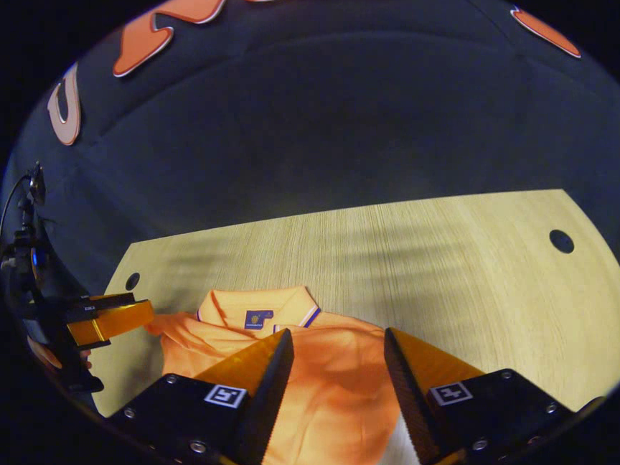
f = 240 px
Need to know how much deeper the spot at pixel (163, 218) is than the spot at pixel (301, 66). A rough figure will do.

23 cm.

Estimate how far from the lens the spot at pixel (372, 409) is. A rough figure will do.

14 cm.

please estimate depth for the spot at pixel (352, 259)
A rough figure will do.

28 cm.

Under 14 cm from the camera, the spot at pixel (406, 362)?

Yes.

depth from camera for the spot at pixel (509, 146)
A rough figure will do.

21 cm.

